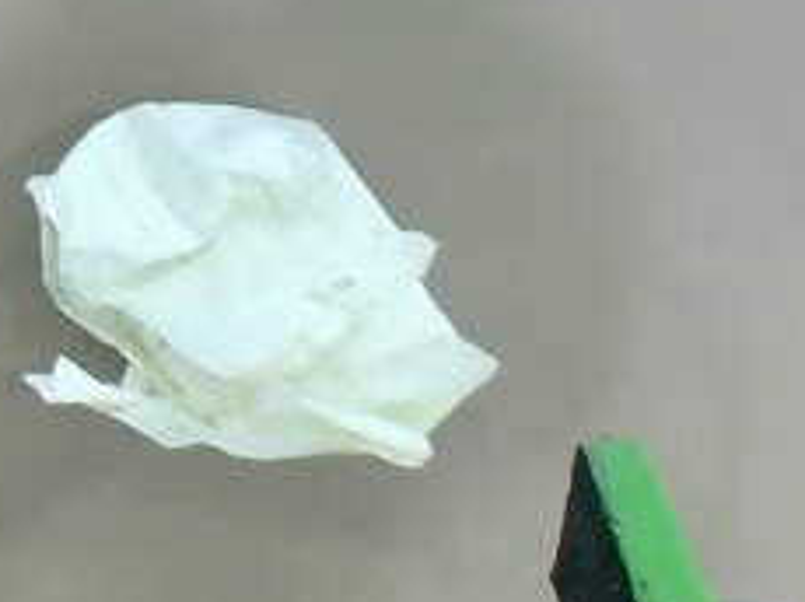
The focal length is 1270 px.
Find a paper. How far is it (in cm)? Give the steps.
Position in the image: (215, 239)
Edges: (45, 269), (426, 293)
Size in pixels = sqrt((426 - 45)^2 + (293 - 269)^2) = 382 px
Actual size: about 5.8 cm
Depth = focal length * actual size / size in pixels = 1270 * 5.8 / 382 = 19.3 cm
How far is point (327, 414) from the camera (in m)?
0.184
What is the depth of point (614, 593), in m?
0.110
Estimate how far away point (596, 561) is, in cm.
11.7
